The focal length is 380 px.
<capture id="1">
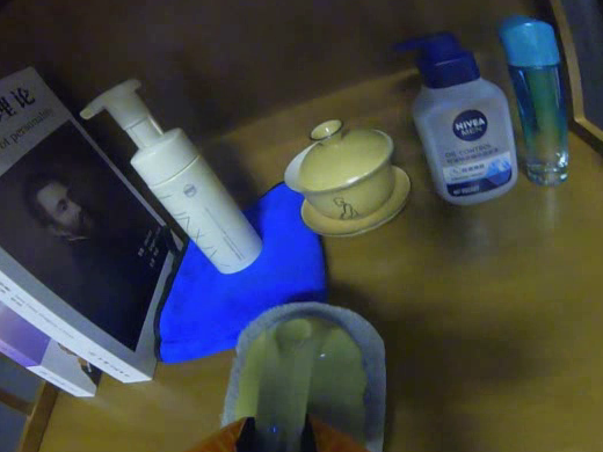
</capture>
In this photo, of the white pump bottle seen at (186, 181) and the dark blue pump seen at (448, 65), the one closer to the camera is the dark blue pump.
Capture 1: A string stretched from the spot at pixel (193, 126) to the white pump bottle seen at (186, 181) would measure 10 cm.
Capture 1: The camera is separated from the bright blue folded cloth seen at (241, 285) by 25 cm.
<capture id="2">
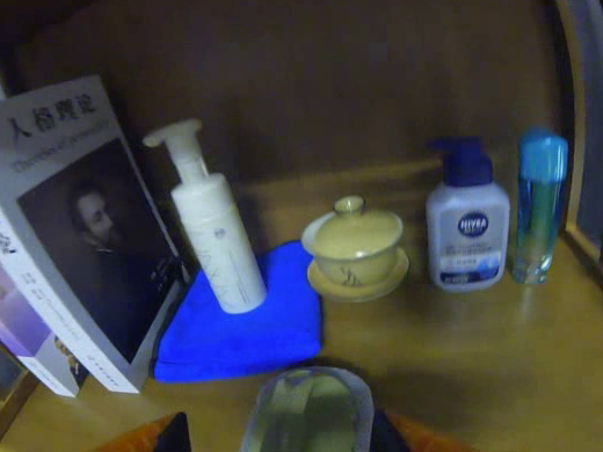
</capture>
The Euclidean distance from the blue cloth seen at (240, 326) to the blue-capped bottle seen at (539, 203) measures 24 cm.
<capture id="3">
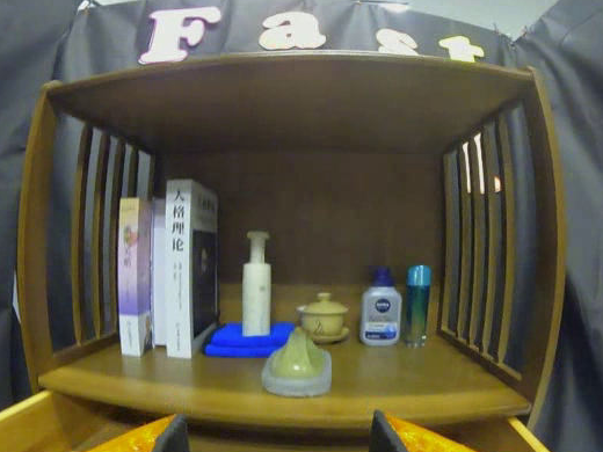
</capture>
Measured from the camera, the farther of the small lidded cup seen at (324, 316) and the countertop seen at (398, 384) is the small lidded cup.
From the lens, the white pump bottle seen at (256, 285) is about 54 cm away.
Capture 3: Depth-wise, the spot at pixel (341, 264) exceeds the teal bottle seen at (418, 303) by 10 cm.
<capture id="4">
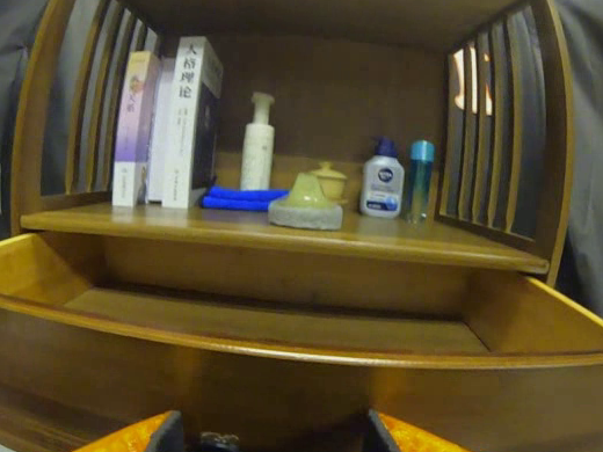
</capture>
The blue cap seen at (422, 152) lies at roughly 54 cm from the camera.
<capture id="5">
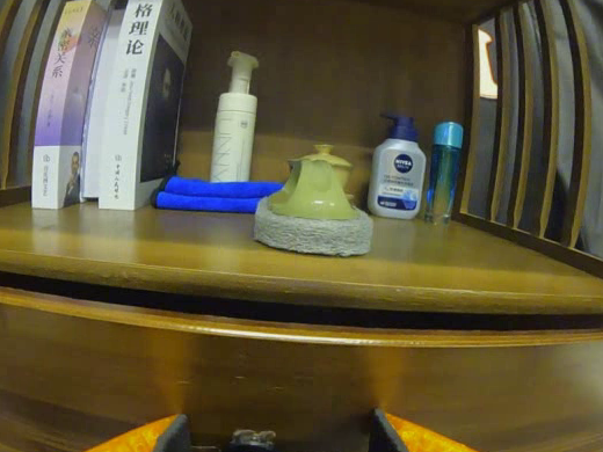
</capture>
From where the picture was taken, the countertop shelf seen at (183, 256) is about 17 cm away.
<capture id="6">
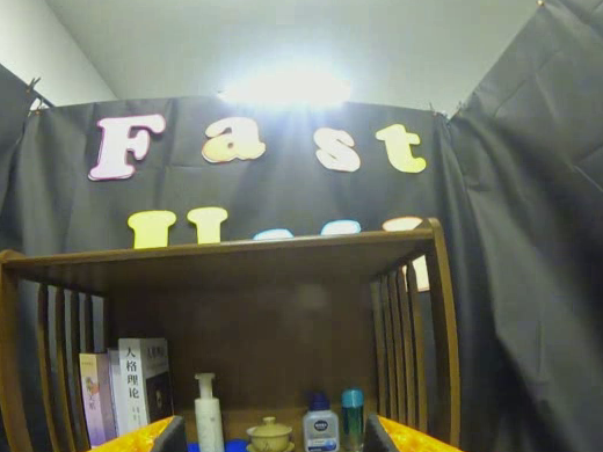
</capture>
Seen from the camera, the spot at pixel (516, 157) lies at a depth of 123 cm.
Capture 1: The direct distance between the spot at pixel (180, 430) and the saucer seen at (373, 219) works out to 20 cm.
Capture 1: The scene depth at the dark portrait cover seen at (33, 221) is 20 cm.
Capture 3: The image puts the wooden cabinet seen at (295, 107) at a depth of 45 cm.
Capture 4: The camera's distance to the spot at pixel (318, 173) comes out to 55 cm.
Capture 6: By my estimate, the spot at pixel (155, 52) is 265 cm from the camera.
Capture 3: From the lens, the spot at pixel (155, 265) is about 48 cm away.
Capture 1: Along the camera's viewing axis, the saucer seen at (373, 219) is 26 cm out.
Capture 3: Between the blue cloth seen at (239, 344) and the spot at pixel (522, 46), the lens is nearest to the blue cloth seen at (239, 344).
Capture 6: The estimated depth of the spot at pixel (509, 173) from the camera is 125 cm.
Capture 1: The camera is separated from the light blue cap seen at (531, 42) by 16 cm.
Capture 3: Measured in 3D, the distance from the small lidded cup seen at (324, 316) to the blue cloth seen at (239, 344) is 14 cm.
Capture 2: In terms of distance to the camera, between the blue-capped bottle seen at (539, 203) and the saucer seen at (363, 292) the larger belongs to the saucer.
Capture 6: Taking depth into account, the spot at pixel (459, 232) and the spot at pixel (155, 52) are 274 cm apart.
